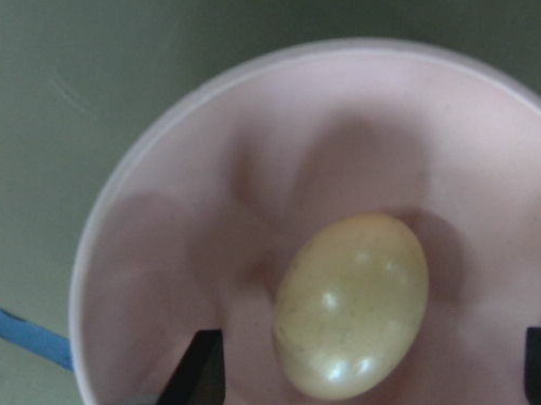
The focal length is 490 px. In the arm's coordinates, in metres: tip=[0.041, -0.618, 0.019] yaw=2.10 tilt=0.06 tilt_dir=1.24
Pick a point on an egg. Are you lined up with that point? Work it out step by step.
Egg: pixel (354, 286)
Spot straight below the gripper: (370, 340)
Gap right in the picture ~ -0.007 m
Gap up in the picture ~ 0.025 m
Picture right, in the arm's axes = (cos(yaw), sin(yaw)) = (cos(2.10), sin(2.10)) = (-0.505, 0.863)
Picture up, in the arm's axes = (-sin(yaw), cos(yaw)) = (-0.863, -0.505)
Move = gap right * picture right + gap up * picture up = -0.007 * (-0.505, 0.863) + 0.025 * (-0.863, -0.505) = (-0.018, -0.019) m
New position = tip + move = (0.041, -0.618) + (-0.018, -0.019) = (0.023, -0.637) m
Distance to move = sqrt((-0.018)**2 + (-0.019)**2) = 0.026 m
Lined up (within 0.02 m)? 0.026 >= 0.02, so no
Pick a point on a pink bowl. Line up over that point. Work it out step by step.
Pink bowl: pixel (311, 135)
Spot straight below the gripper: (370, 340)
Gap right in the picture ~ -0.018 m
Gap up in the picture ~ 0.068 m
Picture right, in the arm's axes = (cos(yaw), sin(yaw)) = (cos(2.10), sin(2.10)) = (-0.505, 0.863)
Picture up, in the arm's axes = (-sin(yaw), cos(yaw)) = (-0.863, -0.505)
Move = gap right * picture right + gap up * picture up = -0.018 * (-0.505, 0.863) + 0.068 * (-0.863, -0.505) = (-0.050, -0.050) m
New position = tip + move = (0.041, -0.618) + (-0.050, -0.050) = (-0.009, -0.668) m
Distance to move = sqrt((-0.050)**2 + (-0.050)**2) = 0.071 m
Lined up already (within 0.02 m)? 0.071 >= 0.02, so no
